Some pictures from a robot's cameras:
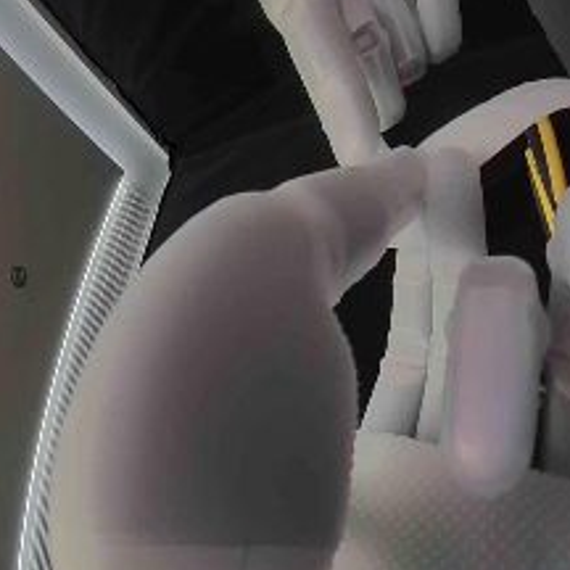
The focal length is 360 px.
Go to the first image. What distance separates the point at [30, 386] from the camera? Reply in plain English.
Looks like 42.4 in.
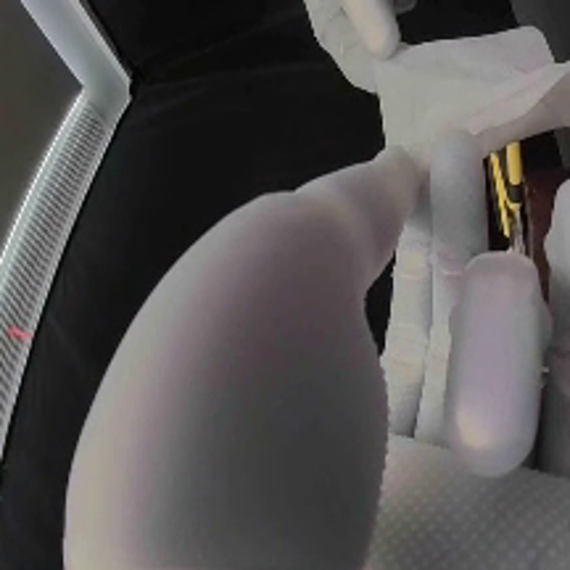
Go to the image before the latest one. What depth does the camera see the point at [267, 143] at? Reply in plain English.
The point at [267, 143] sits about 43.8 in away.
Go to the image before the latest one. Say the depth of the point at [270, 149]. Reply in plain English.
Around 43.2 in.
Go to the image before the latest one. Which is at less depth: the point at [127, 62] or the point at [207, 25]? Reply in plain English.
The closer one is the point at [207, 25].
